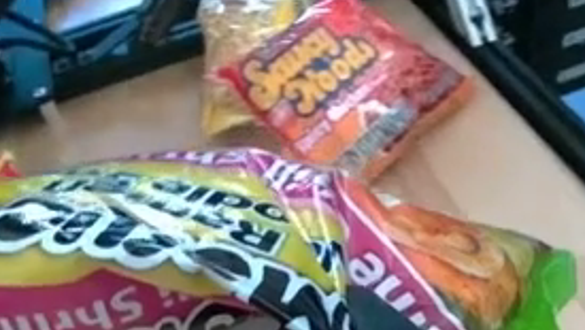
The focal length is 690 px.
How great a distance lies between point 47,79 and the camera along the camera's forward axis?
1.742 ft

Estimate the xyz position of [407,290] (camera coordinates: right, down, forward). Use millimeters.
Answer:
(19, 21, 112)

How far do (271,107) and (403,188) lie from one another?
94mm

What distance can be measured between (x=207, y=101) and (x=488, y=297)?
14.23 inches

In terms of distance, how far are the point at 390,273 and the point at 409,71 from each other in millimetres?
345

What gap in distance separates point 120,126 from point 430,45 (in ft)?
0.788

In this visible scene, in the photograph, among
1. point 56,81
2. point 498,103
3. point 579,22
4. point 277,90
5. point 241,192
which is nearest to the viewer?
point 241,192

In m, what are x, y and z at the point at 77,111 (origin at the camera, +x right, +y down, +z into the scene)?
(-0.168, -0.041, 0.535)

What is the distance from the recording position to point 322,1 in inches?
18.35

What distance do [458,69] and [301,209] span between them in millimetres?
410

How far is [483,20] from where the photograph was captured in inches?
20.13

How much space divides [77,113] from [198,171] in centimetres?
44.0

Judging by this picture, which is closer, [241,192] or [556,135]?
[241,192]

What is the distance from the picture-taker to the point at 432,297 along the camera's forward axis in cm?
11.5

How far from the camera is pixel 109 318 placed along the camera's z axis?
100mm

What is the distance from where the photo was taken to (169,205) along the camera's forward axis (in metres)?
0.110

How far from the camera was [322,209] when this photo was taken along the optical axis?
11.2 cm

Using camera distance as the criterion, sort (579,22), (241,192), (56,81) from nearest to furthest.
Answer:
(241,192), (56,81), (579,22)

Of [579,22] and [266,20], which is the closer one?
[266,20]

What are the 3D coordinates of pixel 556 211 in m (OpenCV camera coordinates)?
(0.149, 0.027, 0.394)

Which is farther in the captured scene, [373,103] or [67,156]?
[67,156]

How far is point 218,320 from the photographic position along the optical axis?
9.8cm

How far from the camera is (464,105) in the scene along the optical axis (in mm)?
469
